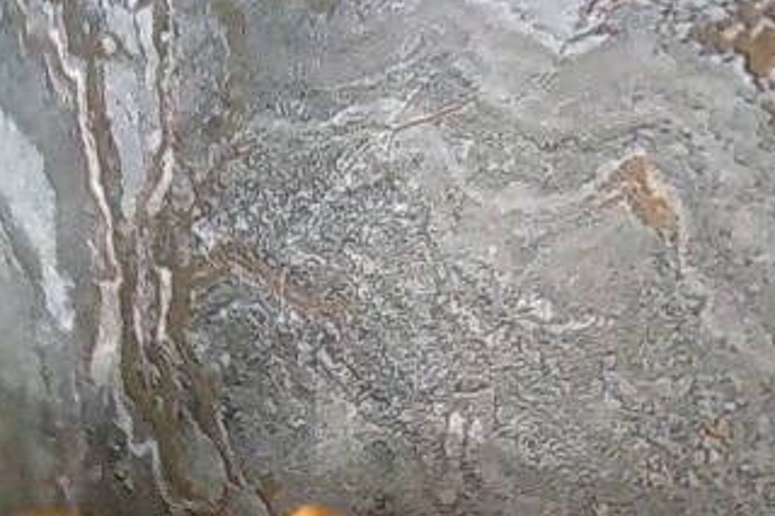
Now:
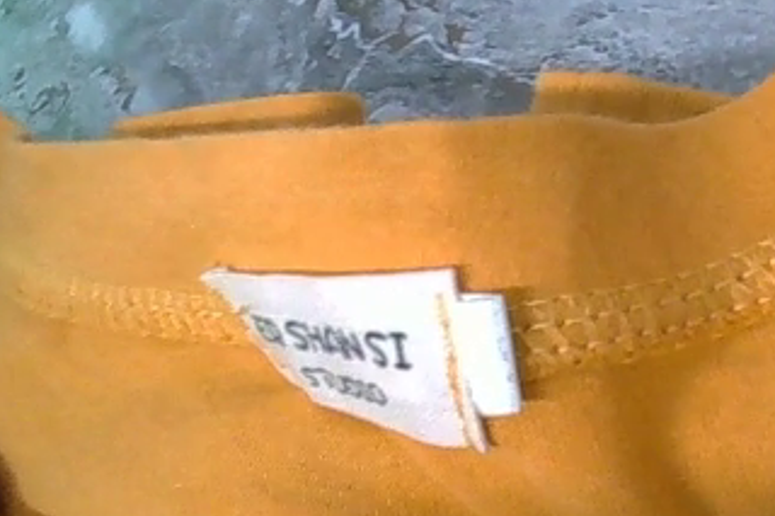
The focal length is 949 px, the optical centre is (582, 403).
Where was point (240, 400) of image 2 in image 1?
out of view
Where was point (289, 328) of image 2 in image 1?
out of view
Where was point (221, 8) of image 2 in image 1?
out of view
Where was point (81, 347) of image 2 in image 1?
out of view
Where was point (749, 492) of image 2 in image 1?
out of view
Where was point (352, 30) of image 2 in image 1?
[149, 452]
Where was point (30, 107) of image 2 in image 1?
out of view
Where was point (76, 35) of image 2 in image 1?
out of view
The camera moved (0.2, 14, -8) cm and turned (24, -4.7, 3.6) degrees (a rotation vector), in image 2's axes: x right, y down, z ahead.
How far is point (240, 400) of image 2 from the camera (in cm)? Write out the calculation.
In image 1: out of view, so can't triangulate
Depth by eye ≈ 12.0 cm
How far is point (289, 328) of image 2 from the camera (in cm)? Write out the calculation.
In image 1: out of view, so can't triangulate
Depth by eye ≈ 10.7 cm
